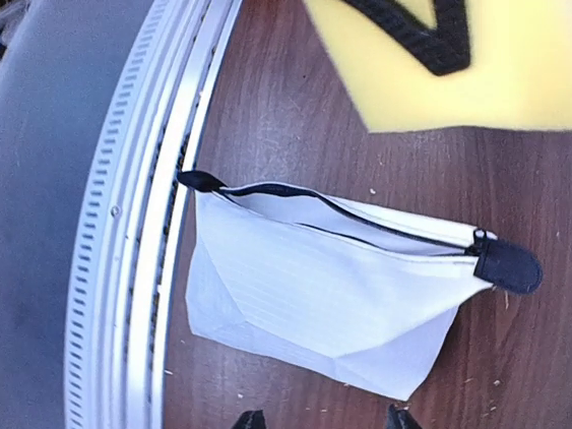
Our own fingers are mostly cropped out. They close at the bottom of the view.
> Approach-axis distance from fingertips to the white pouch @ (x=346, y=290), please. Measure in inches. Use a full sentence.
The axial distance from the jaws to the white pouch @ (x=346, y=290) is 3.6 in.
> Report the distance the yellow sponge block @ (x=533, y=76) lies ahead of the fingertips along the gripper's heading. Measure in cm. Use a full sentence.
The axial distance from the jaws to the yellow sponge block @ (x=533, y=76) is 1.7 cm.
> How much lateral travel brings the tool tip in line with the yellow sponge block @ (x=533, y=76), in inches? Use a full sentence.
The side-to-side move that centers the gripper on the yellow sponge block @ (x=533, y=76) is 2.1 in right.
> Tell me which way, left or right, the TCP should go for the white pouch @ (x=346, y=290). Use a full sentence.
To bring the tool in line with the white pouch @ (x=346, y=290), nudge it right.
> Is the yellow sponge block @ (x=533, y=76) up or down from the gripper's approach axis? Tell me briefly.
The gripper should go up.
